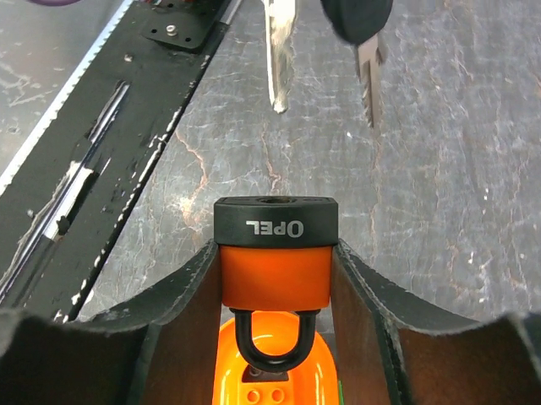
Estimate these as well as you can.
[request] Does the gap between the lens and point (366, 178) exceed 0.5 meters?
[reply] nope
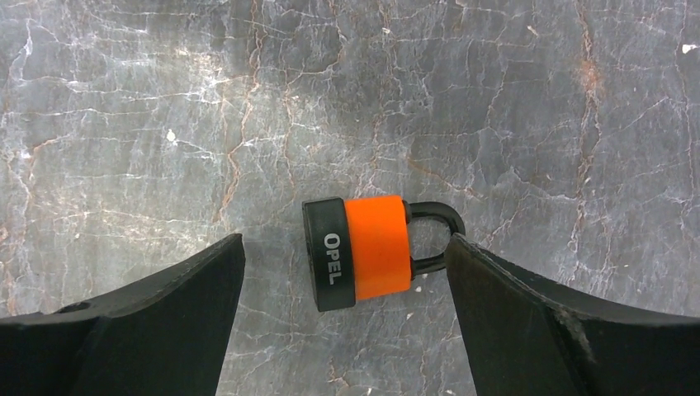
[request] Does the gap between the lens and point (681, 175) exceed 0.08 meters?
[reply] yep
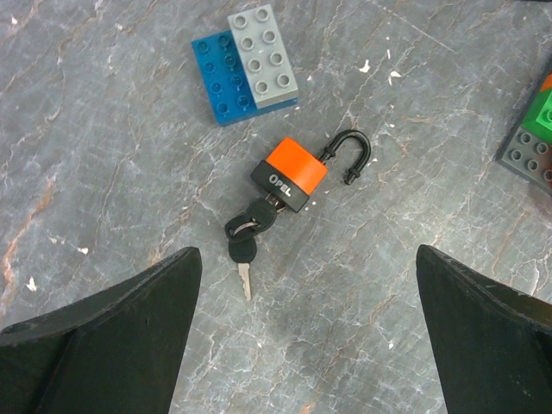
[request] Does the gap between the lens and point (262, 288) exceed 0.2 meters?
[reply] yep
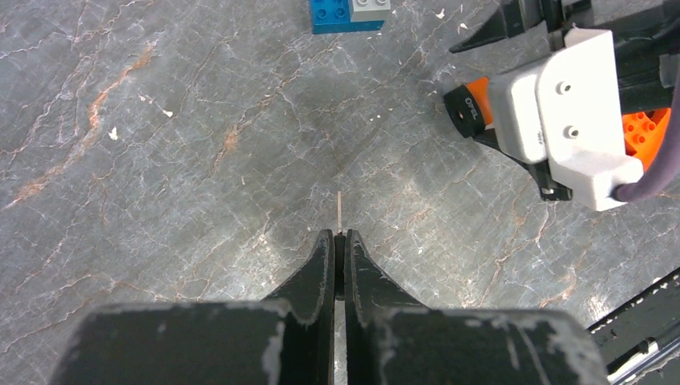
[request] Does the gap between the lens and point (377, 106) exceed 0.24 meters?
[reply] yep
